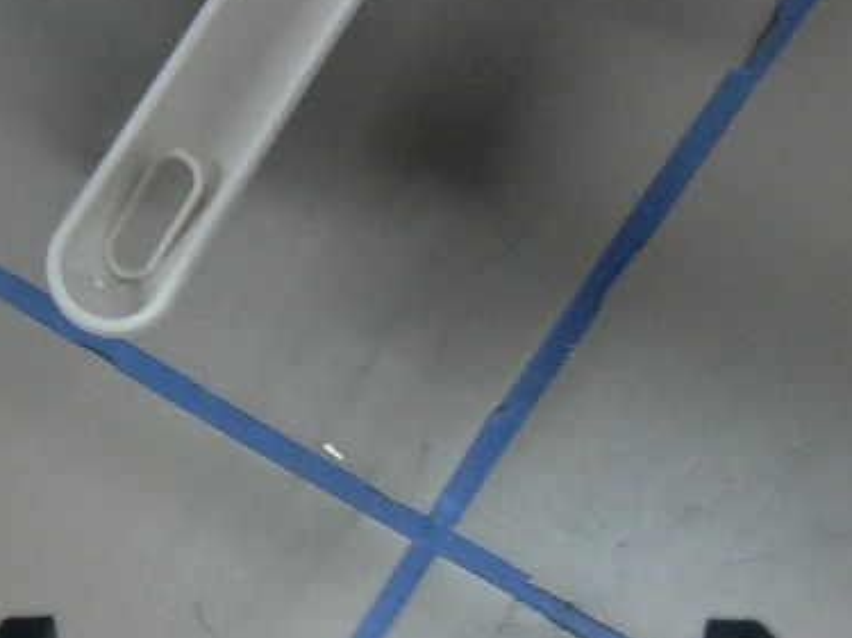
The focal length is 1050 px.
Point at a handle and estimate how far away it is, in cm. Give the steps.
Location: (210, 114)
Opposite edges: (168, 63), (276, 134)
Span in pixels = √((276 - 168)² + (134 - 63)²) = 129 px
True span ≈ 3.9 cm
Depth = focal length × true span / span in pixels = 1050 × 3.9 / 129 = 31.7 cm
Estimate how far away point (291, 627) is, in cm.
34.5
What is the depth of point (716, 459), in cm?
33.0
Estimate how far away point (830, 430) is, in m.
0.327
